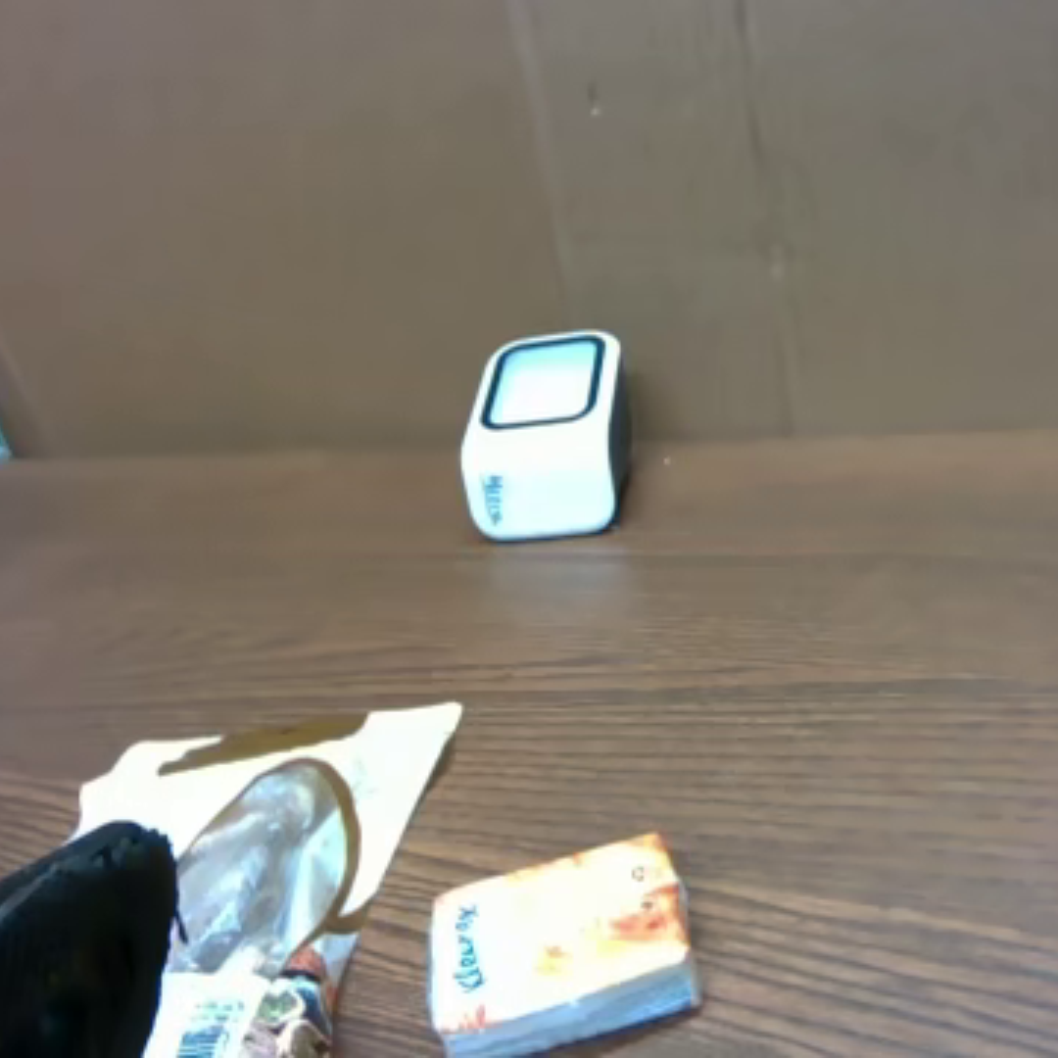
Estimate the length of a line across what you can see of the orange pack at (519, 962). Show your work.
Physical span ≈ 7.7 cm
Endpoints: (427, 988), (685, 918)
Apparent span = √((685 − 427)² + (988 − 918)²) = 267 px
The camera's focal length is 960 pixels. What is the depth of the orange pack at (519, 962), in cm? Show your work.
Distance = focal length × physical span ÷ apparent span = 960 × 7.7 ÷ 267 = 27.7 cm
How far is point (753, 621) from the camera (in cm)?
46.0
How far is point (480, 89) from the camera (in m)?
0.617
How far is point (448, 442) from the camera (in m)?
0.767
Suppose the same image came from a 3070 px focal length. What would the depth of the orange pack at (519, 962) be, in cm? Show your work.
Distance = focal length × physical span ÷ apparent span = 3070 × 7.7 ÷ 267 = 88.5 cm
